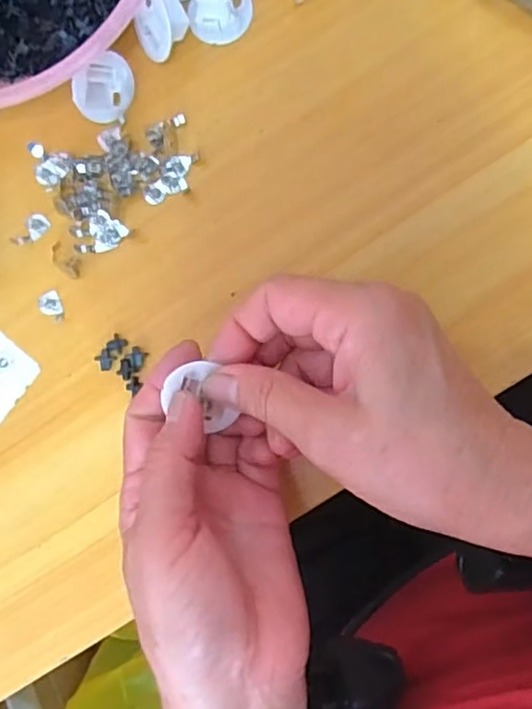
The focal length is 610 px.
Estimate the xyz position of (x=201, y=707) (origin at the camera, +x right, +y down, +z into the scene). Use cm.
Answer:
(-2.2, 12.2, 20.8)

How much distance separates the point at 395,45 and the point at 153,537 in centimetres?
25.5

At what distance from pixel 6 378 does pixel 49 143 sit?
125 millimetres

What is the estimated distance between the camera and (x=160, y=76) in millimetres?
317

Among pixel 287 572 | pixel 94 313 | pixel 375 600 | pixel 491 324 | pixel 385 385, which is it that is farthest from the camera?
pixel 375 600

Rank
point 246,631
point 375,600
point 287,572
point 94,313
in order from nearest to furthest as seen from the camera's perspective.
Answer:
point 246,631
point 287,572
point 94,313
point 375,600

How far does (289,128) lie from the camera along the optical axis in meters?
0.31

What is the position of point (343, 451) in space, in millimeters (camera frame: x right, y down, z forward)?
(26, 32, 199)

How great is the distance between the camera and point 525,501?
0.616 ft

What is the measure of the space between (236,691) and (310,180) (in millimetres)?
229

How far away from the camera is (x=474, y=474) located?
0.616ft

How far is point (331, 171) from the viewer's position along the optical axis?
0.30 m

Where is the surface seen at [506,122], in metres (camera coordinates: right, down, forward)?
(0.117, -0.112, 0.292)

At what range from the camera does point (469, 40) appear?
0.30m

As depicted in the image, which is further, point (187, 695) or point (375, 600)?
point (375, 600)

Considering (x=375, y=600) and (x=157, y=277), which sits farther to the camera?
(x=375, y=600)

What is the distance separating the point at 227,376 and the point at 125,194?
134 millimetres

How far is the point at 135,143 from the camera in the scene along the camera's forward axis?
12.46 inches

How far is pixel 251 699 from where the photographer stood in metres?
0.21

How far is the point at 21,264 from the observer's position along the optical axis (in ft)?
1.06

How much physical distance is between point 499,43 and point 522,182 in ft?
0.23

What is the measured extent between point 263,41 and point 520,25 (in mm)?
127

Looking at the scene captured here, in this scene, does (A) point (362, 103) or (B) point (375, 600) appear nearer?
(A) point (362, 103)
